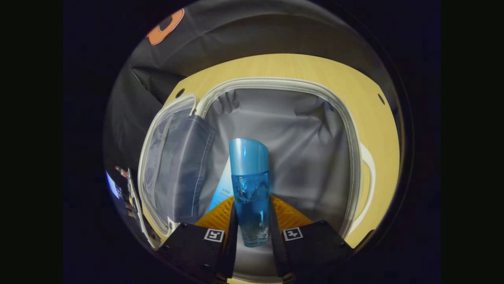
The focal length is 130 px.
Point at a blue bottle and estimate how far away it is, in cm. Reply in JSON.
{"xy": [250, 185], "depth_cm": 11.4}
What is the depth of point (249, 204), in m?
0.11
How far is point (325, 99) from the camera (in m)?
0.14
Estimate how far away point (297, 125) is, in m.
0.19
